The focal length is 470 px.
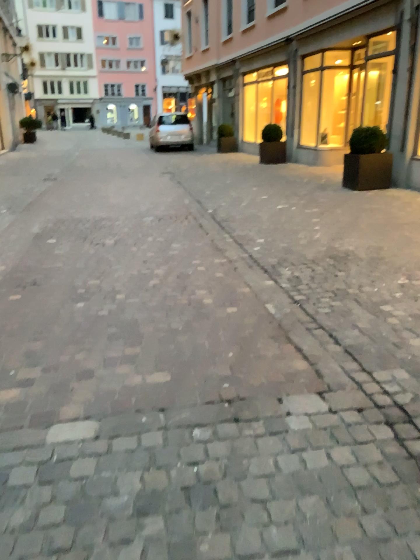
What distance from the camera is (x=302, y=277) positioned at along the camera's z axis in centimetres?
391

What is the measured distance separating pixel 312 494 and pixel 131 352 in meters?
1.34

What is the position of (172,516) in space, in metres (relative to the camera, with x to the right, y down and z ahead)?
(-0.12, 0.81, 1.57)

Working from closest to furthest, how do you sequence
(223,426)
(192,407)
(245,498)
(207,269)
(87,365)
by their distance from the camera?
(245,498) → (223,426) → (192,407) → (87,365) → (207,269)

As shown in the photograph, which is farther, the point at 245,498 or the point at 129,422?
the point at 129,422

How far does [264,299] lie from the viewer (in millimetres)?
3451

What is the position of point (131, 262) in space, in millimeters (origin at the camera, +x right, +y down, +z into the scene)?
(-724, -106, 4363)

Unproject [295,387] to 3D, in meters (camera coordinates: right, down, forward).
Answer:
(0.43, 0.56, 2.32)

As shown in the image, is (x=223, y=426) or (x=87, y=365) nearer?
(x=223, y=426)

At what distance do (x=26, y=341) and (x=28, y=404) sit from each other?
72 centimetres

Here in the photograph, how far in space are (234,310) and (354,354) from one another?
903 mm

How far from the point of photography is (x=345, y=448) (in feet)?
6.20

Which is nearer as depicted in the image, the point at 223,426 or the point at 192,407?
the point at 223,426

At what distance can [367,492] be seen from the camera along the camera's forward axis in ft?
5.49

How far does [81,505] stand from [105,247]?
3.51m

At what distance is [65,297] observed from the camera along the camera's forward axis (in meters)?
3.51

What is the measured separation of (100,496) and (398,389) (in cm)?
146

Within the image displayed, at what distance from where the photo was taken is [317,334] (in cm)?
290

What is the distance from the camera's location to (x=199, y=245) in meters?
4.95

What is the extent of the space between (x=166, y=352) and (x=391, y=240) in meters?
3.16

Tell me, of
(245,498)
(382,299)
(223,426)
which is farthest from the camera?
(382,299)

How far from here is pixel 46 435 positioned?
6.49 feet

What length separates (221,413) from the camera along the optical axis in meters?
2.10
